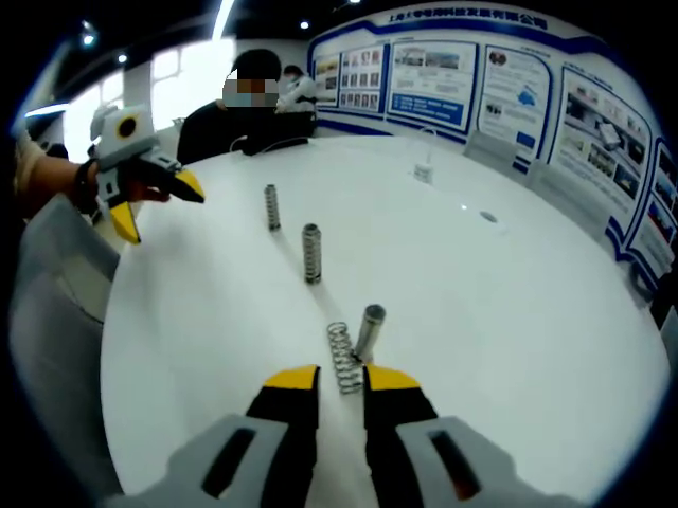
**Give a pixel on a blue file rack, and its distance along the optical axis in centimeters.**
no blue file rack visible

